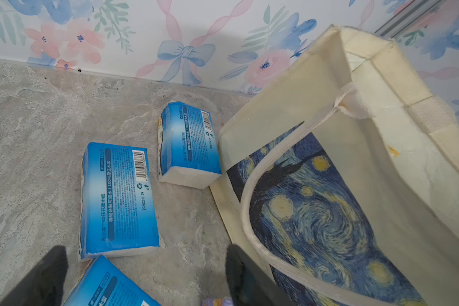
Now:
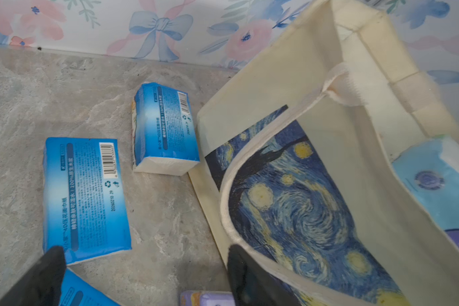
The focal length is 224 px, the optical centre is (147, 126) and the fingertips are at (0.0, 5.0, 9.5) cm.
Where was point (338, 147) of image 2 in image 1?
[353, 159]
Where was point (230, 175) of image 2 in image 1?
[251, 184]
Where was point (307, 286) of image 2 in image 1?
[327, 289]
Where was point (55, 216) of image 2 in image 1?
[95, 209]
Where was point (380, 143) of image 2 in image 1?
[388, 150]
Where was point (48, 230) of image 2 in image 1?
[88, 220]
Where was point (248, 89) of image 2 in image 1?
[268, 108]
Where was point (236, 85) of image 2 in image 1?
[256, 104]
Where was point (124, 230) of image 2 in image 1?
[153, 228]
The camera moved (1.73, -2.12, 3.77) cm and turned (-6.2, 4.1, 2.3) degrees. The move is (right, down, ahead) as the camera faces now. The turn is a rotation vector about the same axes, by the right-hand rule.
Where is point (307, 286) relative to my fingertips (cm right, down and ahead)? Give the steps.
In image 1: (327, 289)
Lens distortion: small
Without the rotation = (327, 289) rotated by (6.2, -4.1, -2.3) degrees = (297, 242)
Disparity in y = 242 - 286 = -44 px
Pixels from centre = 242 - 126 = 116 px
Depth = (focal length * move down - pixels from centre * move ahead) / disparity = (224 * (-2.12) - 116 * 3.77) / (-44) = (-474.88 - 437.32) / (-44) = -912.2 / (-44) = 20.7 cm
Right of the camera ≈ 14.9 cm
Down from the camera ≈ 13.9 cm
From the fingertips = (right, down, depth) - fingertips = (14.9, 13.9, 20.7) - (0.0, 5.0, 9.5) = (14.9, 8.9, 11.2) cm
Between the fingers? no
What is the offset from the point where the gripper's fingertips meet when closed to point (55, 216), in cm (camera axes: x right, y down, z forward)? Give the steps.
In image 1: (95, 209)
Lens distortion: small
Without the rotation = (95, 209) rotated by (6.2, -4.1, -2.3) degrees = (83, 186)
Disparity in y = 186 - 216 = -30 px
Pixels from centre = 186 - 126 = 60 px
Depth = (focal length * move down - pixels from centre * move ahead) / disparity = (224 * (-2.12) - 60 * 3.77) / (-30) = (-474.88 - 226.2) / (-30) = -701.08 / (-30) = 23.4 cm
Right of the camera ≈ -9.6 cm
Down from the camera ≈ 8.7 cm
From the fingertips = (right, down, depth) - fingertips = (-9.6, 8.7, 23.4) - (0.0, 5.0, 9.5) = (-9.6, 3.7, 13.9) cm
Between the fingers? no
